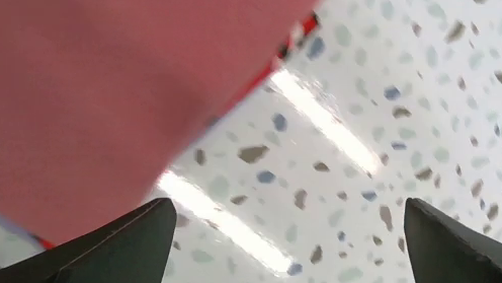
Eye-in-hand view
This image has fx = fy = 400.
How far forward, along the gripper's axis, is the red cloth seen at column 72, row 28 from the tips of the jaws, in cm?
9.4 centimeters

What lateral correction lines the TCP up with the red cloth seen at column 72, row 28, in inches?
4.4 inches left

